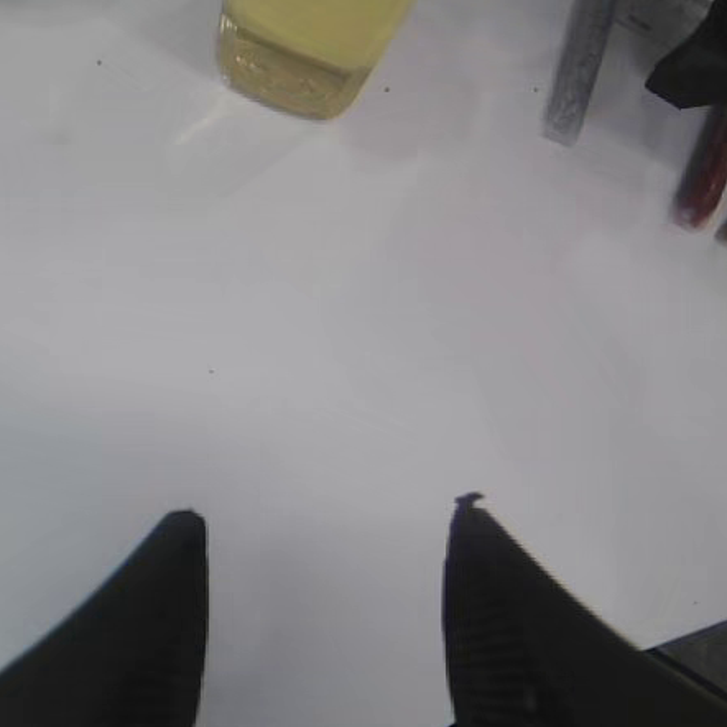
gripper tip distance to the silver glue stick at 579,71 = 11 in.
